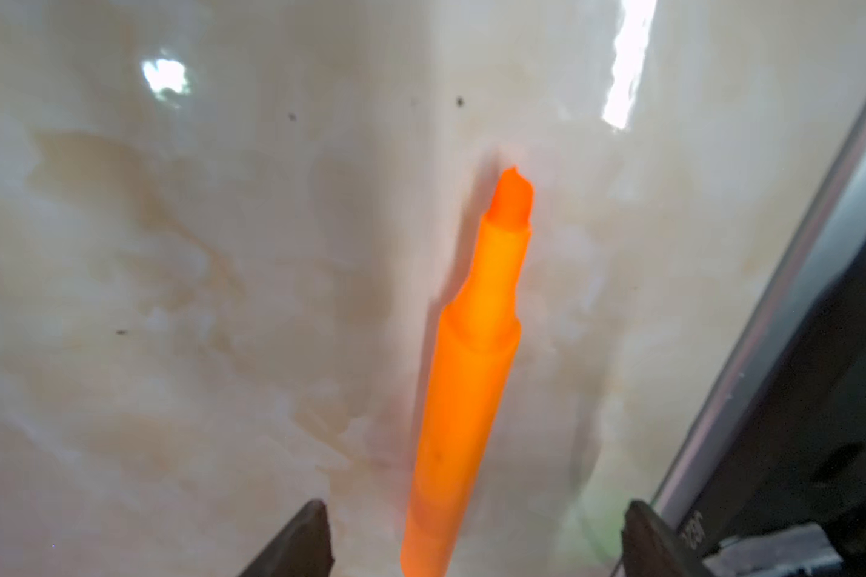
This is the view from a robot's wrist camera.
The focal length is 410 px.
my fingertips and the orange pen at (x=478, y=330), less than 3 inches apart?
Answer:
yes
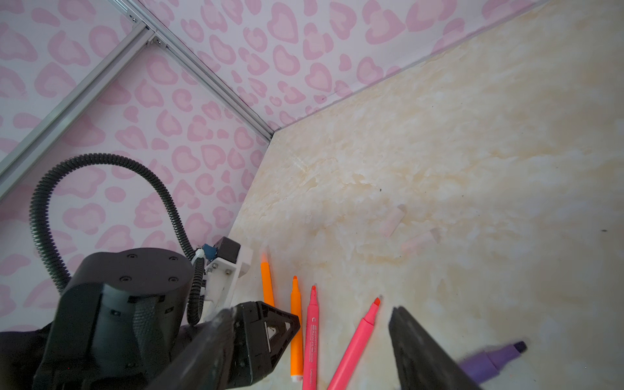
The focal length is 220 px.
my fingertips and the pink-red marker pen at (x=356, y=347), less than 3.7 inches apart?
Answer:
no
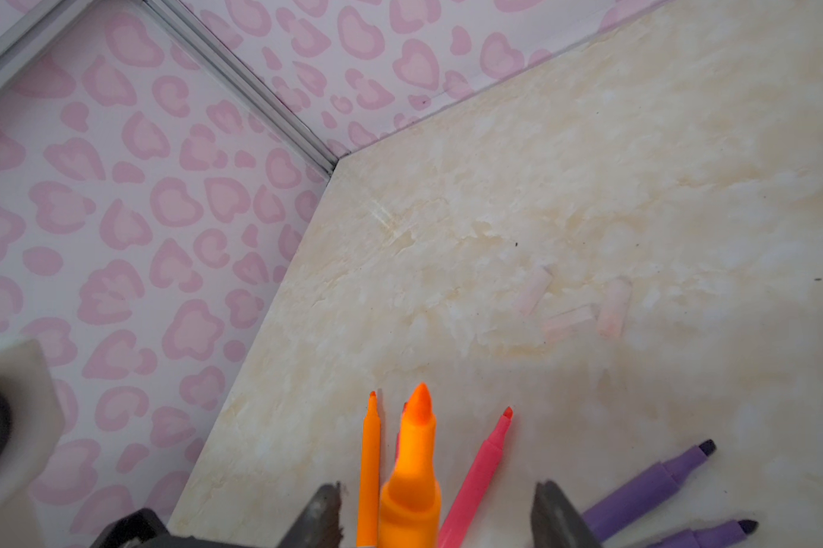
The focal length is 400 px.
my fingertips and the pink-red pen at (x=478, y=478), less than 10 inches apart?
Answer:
yes
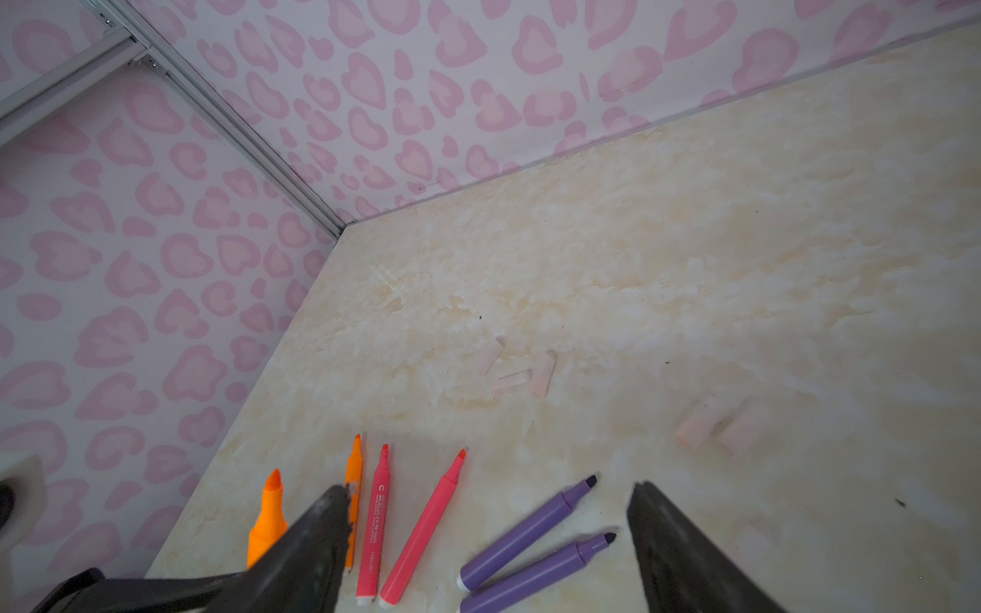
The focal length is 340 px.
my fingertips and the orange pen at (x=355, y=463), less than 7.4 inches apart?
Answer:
no
